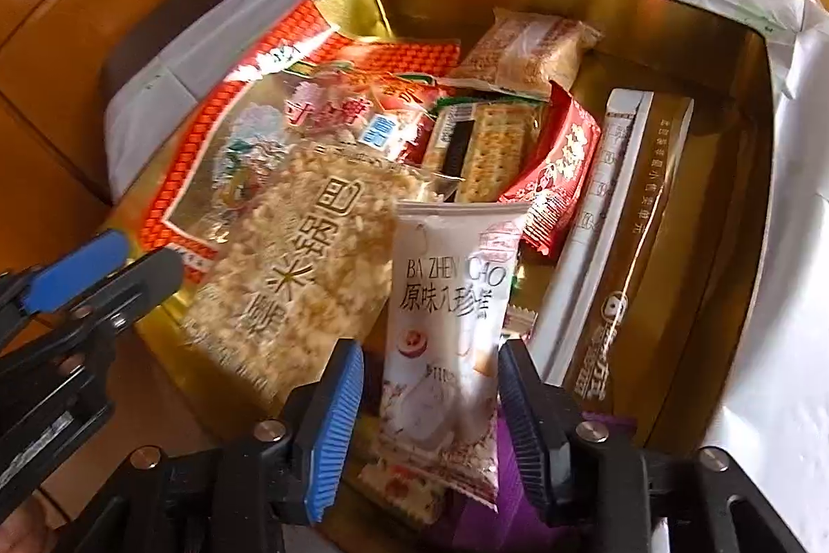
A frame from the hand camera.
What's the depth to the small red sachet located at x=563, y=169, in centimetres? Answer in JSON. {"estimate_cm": 16.2}
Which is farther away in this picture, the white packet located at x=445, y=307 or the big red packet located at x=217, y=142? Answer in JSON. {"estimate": "big red packet"}
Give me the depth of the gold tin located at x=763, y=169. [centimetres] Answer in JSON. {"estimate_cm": 12.5}
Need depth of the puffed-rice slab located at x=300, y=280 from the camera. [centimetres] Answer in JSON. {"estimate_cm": 15.0}
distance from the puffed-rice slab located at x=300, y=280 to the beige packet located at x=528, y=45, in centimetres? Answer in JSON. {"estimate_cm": 16.5}
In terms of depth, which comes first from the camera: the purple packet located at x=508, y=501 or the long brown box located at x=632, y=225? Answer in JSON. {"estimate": "purple packet"}
